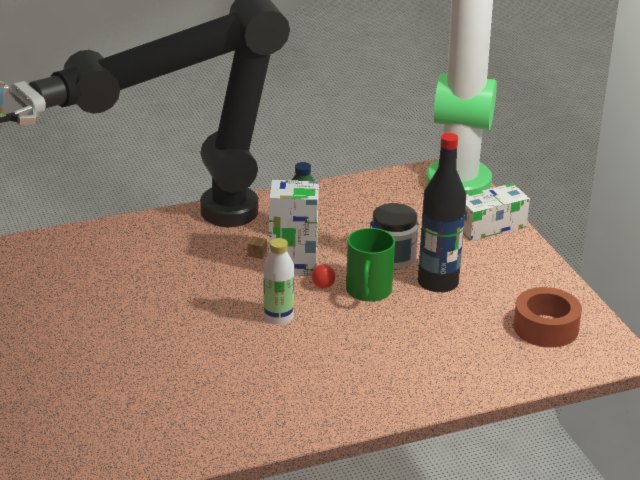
**Question:** Is the spot at pixel <499, 28> or is the ball at <323, 276> the farther one from the camera?
**Answer:** spot at pixel <499, 28>

**Question:** Is the box at <495, 212> or is the spot at pixel <584, 173> the farther one from the camera?
**Answer:** spot at pixel <584, 173>

**Question:** Which lies at the greater depth: the bottle at <442, 223> or the spot at pixel <216, 9>?
**Answer:** spot at pixel <216, 9>

**Question:** what depth is the mug at <370, 264> at
(in meters) Digits only.
**Answer:** 2.62

**Question:** Give the depth of the spot at pixel <451, 241> relative to the camera. (in meters) Digits only.
**Answer:** 2.63

**Question:** Kindly provide the distance between the spot at pixel <499, 28> and the box at <495, 212>. (in meters) Digits only.
**Answer:** 2.98

**Question:** please estimate depth for the spot at pixel <562, 282>
(in meters) Digits only.
**Answer:** 2.73

**Question:** So how far away from us is the spot at pixel <468, 61> in this picture? (in meters) Digits only.
**Answer:** 2.80

